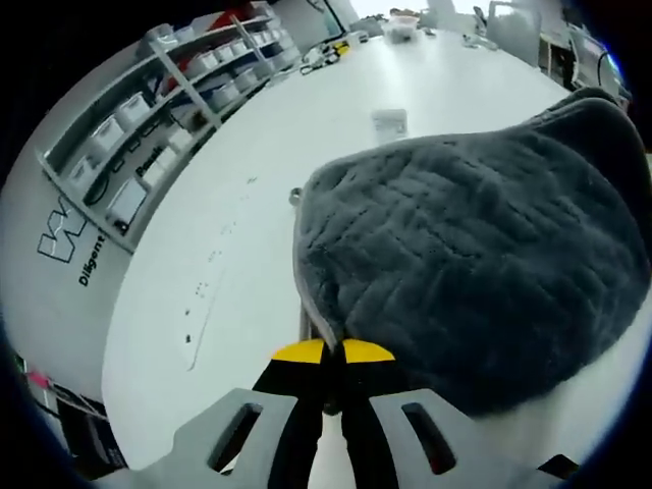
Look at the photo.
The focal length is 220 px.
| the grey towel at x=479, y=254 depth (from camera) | 97 millimeters |
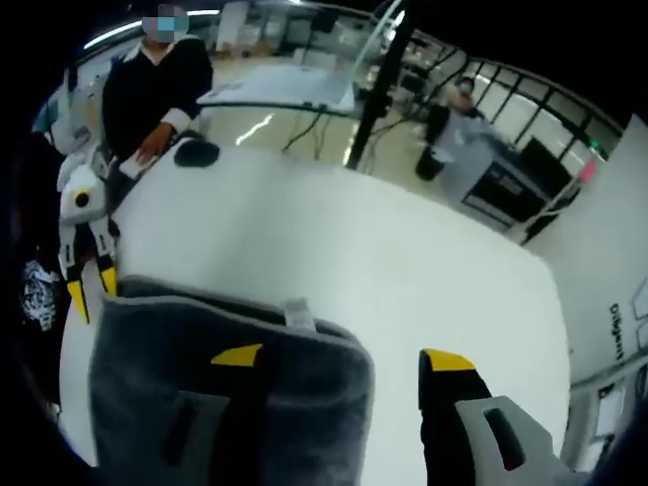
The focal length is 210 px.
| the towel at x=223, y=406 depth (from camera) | 55 millimeters |
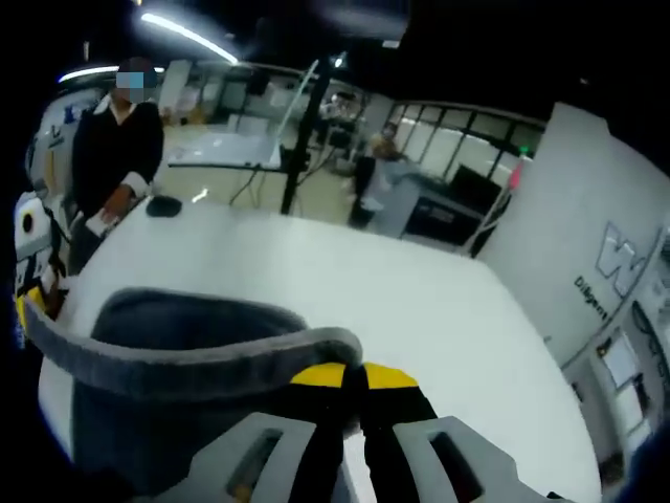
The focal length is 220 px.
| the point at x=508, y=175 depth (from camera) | 2564 millimeters |
